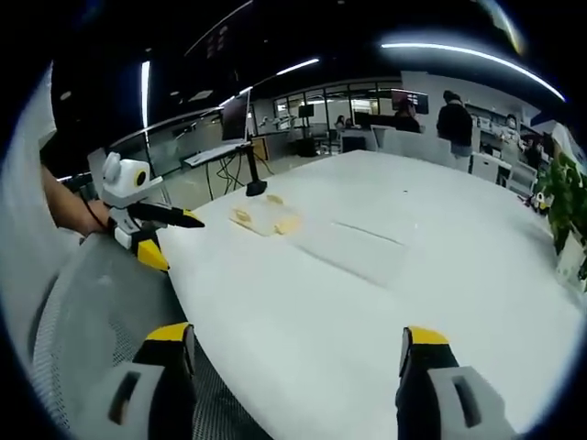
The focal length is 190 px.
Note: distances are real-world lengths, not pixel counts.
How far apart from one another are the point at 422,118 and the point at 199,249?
15.185 feet

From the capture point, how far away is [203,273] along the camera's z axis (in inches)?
12.08

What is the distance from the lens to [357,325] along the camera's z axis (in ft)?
0.642

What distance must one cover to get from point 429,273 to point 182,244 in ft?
1.628

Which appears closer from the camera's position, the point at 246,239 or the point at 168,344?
the point at 168,344

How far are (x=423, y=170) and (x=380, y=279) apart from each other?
27.55 inches

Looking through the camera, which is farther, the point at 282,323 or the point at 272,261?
the point at 272,261

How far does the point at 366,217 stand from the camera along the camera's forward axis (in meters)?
0.391

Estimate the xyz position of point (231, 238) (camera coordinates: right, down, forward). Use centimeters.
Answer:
(-13.2, 1.0, 39.1)

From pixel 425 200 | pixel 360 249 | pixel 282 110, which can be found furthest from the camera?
pixel 282 110

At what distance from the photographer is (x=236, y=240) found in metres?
0.383

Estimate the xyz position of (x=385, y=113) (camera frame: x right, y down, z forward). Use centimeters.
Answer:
(227.6, -302.7, 374.1)

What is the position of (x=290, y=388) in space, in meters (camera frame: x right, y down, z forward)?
(-0.004, 0.150, 0.144)

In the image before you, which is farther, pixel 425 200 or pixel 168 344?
pixel 425 200

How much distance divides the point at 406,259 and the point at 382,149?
3.426 feet

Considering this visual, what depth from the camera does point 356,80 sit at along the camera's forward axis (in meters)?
3.706

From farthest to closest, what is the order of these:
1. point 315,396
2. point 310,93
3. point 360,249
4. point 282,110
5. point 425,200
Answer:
point 282,110
point 310,93
point 425,200
point 360,249
point 315,396

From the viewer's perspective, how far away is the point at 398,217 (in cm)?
37.6

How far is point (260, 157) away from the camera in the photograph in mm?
4710

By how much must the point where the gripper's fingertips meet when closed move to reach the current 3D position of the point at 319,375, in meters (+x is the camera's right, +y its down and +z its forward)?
(0.013, 0.085, 0.025)

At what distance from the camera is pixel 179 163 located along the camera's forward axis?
4.581 meters

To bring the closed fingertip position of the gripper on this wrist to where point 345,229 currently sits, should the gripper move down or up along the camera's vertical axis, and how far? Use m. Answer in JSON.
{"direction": "up", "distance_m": 0.064}

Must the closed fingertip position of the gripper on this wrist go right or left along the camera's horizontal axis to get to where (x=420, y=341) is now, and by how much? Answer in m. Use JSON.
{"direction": "right", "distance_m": 0.052}

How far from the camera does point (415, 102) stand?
6.394ft

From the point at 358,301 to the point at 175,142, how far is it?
6.059 metres

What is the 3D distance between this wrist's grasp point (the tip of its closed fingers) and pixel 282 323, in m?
0.104

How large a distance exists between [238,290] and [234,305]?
0.096 feet
